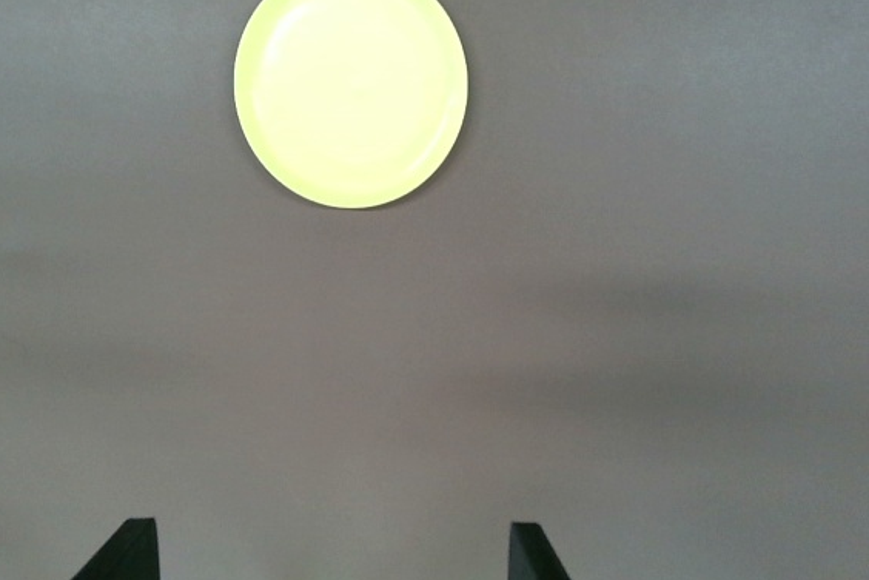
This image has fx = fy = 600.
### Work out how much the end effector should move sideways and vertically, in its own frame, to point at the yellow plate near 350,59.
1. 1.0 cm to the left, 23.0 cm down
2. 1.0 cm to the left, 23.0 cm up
2. 1.0 cm to the left, 23.0 cm up

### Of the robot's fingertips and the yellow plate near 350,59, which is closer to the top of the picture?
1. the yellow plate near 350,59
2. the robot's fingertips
1. the yellow plate near 350,59

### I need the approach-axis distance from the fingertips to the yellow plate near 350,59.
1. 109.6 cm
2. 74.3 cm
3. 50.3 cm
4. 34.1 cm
4. 34.1 cm

